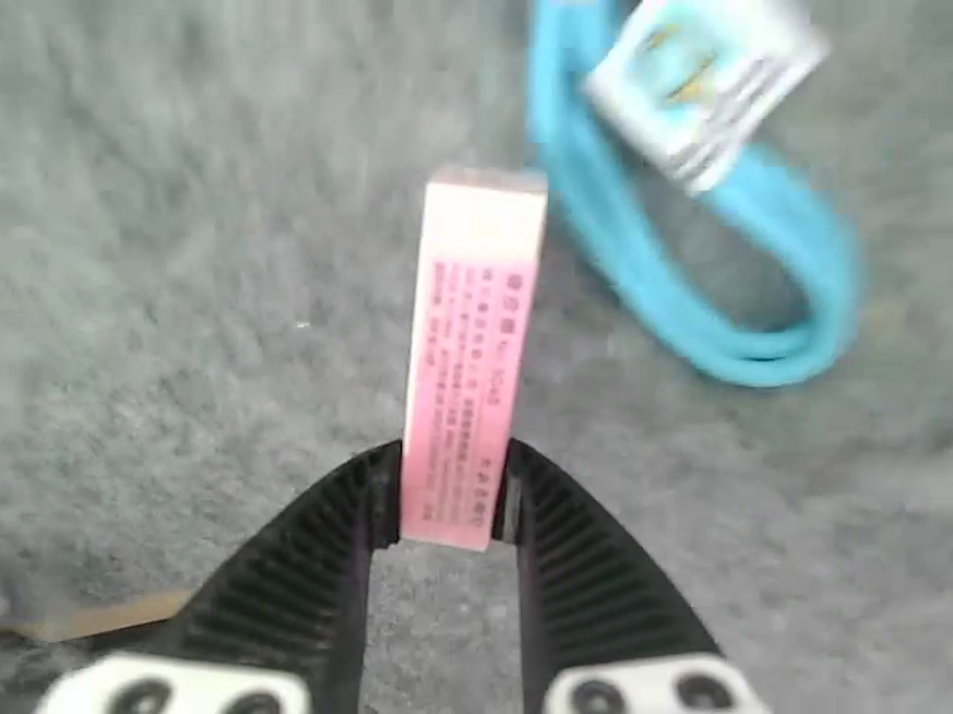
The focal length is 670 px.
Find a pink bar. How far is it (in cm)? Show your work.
Pixel: (460, 387)
Edge pixels: (450, 544), (488, 170)
Span in the image = √((488 - 450)² + (544 - 170)²) = 376 px
Actual span ≈ 6.9 cm
Depth = focal length × actual span / span in the image = 670 × 6.9 / 376 = 12.3 cm
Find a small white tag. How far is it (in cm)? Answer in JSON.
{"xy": [702, 60], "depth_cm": 11.2}
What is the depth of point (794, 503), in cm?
15.9
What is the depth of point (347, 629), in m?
0.090
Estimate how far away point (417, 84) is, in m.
0.122
